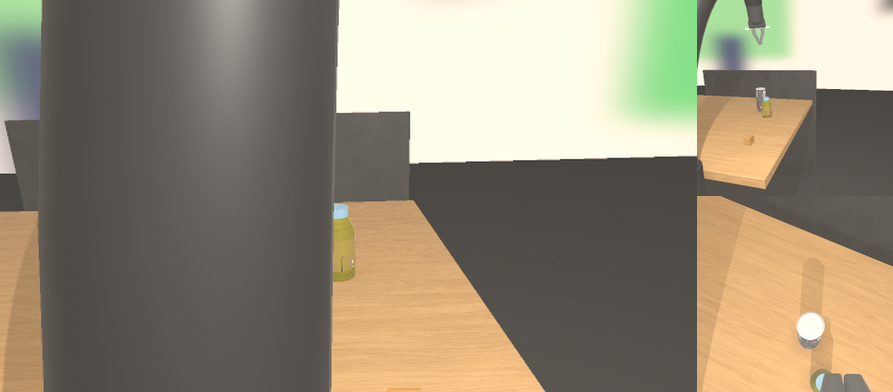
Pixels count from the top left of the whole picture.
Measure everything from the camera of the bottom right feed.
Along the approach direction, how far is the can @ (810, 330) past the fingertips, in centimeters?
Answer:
23.6 centimeters
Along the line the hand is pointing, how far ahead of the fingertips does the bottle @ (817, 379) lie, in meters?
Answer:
0.225 meters
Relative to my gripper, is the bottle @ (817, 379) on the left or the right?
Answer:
Left
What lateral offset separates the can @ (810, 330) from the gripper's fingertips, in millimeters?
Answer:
Left: 37 millimeters
